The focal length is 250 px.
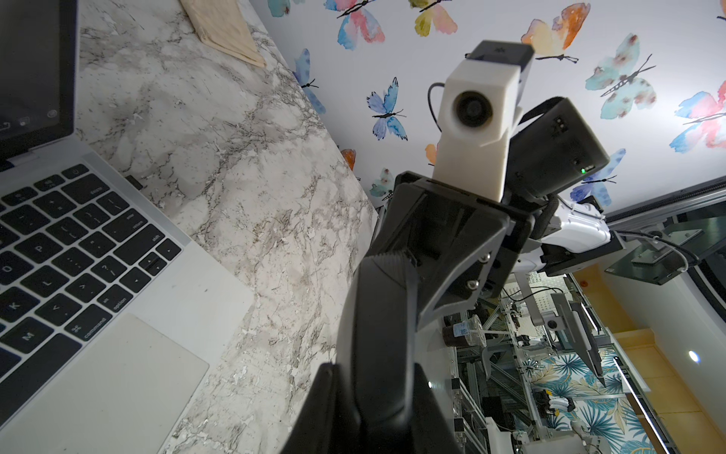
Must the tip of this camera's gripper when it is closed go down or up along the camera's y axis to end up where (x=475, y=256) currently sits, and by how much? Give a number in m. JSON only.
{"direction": "up", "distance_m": 0.038}

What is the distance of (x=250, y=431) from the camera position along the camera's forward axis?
27.2 centimetres

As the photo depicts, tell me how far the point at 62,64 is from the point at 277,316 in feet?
0.950

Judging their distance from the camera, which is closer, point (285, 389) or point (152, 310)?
point (152, 310)

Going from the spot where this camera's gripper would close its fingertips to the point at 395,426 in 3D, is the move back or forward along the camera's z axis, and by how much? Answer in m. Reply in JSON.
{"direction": "back", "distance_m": 0.035}

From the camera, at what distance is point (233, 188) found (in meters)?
0.353

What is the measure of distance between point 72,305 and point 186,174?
16.0 cm

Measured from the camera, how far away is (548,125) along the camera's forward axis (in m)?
0.181

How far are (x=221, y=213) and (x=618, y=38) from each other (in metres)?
0.811

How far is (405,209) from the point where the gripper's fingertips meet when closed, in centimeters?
9.1

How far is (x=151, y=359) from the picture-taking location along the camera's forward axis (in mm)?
217

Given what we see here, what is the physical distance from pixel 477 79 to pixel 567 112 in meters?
0.115

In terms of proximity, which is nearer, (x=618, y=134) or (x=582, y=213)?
(x=582, y=213)

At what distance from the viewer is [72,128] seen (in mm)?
214

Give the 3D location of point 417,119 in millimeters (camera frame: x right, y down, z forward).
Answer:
(135, -276, 671)

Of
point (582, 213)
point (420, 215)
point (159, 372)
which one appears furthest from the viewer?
point (582, 213)

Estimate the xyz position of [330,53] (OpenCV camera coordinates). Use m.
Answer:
(-0.088, -0.410, 0.628)

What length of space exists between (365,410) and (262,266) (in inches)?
12.83

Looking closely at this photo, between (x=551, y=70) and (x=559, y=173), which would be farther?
(x=551, y=70)

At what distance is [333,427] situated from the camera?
61 mm

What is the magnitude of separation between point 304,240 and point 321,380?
1.265 feet

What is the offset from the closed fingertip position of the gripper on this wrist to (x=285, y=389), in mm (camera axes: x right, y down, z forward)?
(-103, 137, 228)

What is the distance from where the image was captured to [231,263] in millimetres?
314

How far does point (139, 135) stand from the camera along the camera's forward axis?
272 millimetres

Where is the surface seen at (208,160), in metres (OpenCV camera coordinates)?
(-0.207, -0.087, 0.334)

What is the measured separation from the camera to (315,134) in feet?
1.949

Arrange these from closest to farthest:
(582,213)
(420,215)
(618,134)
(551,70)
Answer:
(420,215)
(582,213)
(551,70)
(618,134)
